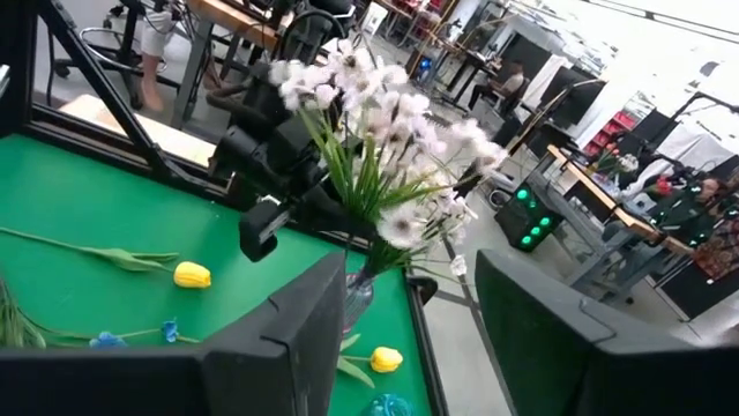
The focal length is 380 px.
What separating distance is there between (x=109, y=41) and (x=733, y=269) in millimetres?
6058

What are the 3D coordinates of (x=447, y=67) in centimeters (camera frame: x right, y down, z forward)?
(119.6, -203.2, 546.9)

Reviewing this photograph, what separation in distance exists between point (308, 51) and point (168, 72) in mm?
2387

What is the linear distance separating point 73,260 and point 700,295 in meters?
5.64

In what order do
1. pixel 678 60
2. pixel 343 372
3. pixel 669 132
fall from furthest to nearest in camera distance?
1. pixel 678 60
2. pixel 669 132
3. pixel 343 372

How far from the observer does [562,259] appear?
3.71 meters

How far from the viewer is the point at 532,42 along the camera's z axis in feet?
16.67

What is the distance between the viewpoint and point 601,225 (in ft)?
10.43

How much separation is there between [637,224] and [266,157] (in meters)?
3.30

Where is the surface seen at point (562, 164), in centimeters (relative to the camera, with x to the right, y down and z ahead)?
(187.8, -39.7, 354.7)

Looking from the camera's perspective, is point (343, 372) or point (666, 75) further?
point (666, 75)

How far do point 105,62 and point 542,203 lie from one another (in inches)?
136.44

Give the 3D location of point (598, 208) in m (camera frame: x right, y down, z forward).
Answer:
(2.023, 0.019, 3.227)

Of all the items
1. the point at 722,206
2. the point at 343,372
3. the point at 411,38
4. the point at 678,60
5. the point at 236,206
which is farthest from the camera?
the point at 411,38

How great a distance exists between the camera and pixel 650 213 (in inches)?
120.32

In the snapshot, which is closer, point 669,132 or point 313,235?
point 313,235

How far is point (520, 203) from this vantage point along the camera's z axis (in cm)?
363.2

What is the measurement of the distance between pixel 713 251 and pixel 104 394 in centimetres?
568.3

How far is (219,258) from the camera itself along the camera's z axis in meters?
0.60

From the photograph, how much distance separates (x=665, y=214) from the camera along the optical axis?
9.798 ft

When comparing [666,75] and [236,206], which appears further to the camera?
[666,75]

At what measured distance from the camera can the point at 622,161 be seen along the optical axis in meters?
3.20

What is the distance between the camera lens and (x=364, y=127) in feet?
1.02
